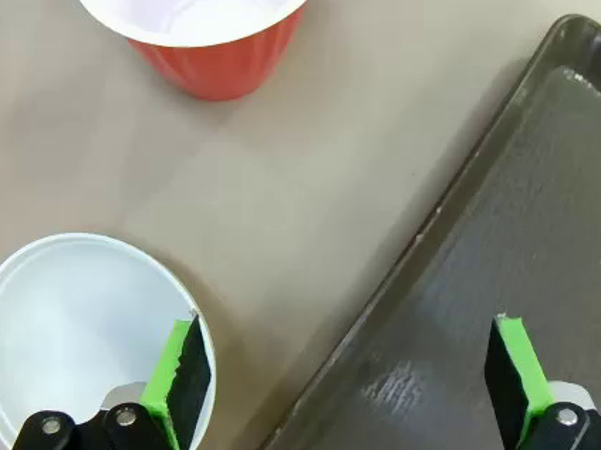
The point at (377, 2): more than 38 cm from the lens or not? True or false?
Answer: false
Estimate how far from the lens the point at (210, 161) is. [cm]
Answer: 25.2
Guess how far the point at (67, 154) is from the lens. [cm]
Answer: 24.9
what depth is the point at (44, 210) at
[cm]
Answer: 24.6
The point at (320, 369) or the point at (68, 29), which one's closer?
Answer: point at (320, 369)
